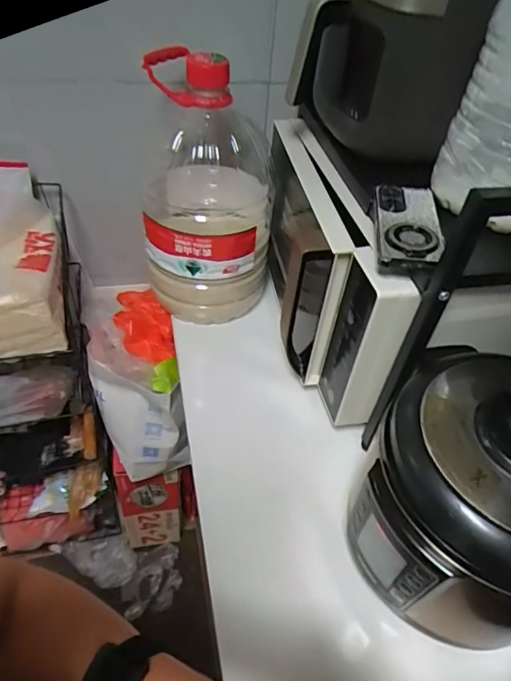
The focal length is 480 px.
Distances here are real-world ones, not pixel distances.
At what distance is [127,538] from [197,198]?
2.998ft

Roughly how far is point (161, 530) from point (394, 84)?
117.8 cm

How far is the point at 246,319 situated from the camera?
37.02 inches

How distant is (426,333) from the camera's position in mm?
581

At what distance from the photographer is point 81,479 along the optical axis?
3.725ft

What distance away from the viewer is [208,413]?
92.1cm

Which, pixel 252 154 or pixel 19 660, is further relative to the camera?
pixel 252 154

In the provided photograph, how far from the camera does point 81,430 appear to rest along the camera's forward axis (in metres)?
1.099

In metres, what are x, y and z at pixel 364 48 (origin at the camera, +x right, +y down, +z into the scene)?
(0.143, -0.383, 0.634)

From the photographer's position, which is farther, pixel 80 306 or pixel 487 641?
pixel 80 306

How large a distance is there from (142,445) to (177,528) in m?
0.421

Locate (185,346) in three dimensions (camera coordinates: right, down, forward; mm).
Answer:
(-137, 11, 951)

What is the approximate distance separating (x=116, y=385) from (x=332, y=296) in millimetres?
470

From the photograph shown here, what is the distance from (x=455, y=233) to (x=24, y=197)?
2.381 feet

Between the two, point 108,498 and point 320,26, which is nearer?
point 320,26

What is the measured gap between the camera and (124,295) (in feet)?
3.230

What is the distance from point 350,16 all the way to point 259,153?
26.5 centimetres

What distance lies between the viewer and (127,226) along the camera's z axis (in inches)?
36.05

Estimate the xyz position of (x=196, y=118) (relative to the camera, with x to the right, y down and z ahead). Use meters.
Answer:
(-0.090, -0.339, 0.741)

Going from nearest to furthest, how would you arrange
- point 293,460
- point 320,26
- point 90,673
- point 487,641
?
1. point 90,673
2. point 487,641
3. point 320,26
4. point 293,460

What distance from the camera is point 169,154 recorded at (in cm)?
81.6

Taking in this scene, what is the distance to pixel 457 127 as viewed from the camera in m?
0.591

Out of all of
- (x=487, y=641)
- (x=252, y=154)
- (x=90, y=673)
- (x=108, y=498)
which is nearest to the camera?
(x=90, y=673)
